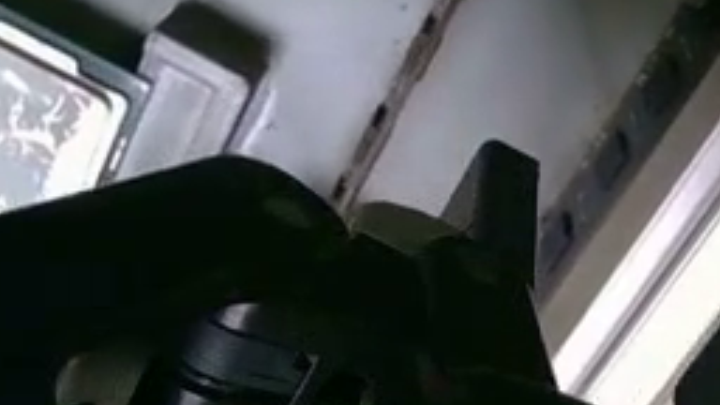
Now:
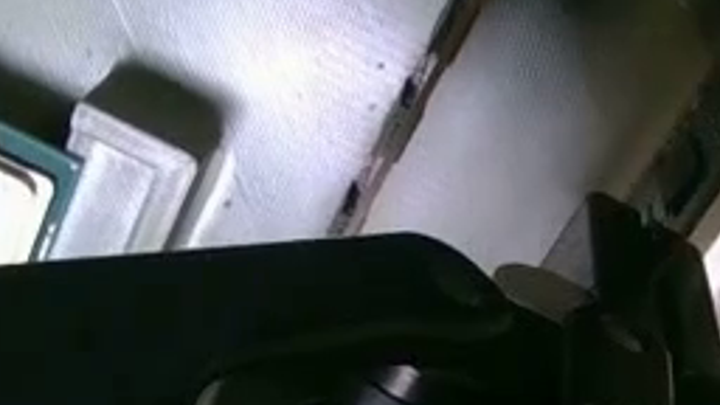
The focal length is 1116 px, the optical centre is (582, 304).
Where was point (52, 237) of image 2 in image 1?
[122, 149]
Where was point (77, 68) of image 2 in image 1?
[148, 4]
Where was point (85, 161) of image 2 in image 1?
[154, 82]
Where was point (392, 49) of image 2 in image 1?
out of view
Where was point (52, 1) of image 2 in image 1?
out of view
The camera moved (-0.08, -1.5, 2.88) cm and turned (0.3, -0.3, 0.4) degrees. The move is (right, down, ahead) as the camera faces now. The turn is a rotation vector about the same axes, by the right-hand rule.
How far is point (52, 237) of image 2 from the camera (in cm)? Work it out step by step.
In image 1: (122, 149)
Lens distortion: small
Corrected for the turn = (122, 149) rotated by (-0.3, 0.3, -0.4) degrees = (128, 158)
Parallax in y = 158 − 237 = -79 px
Pixels from centre = 158 − 304 = -146 px
Depth = (focal length × move down − pixels from centre × move ahead) / parallax = (1116 × (-1.5) − (-146) × 2.88) / (-79) = (-1674 − (-420.48)) / (-79) = -1253.52 / (-79) = 15.9 cm
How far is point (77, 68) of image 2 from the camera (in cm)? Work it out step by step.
In image 1: (148, 4)
Lens distortion: small
Corrected for the turn = (148, 4) rotated by (-0.3, 0.3, -0.4) degrees = (153, 14)
Parallax in x = 153 − 77 = 76 px
Pixels from centre = 153 − 582 = -429 px
Depth = (focal length × move right − pixels from centre × move ahead) / parallax = (1116 × (-0.08) − (-429) × 2.88) / 76 = (-89.28 − (-1235.52)) / 76 = 1146.24 / 76 = 15.1 cm
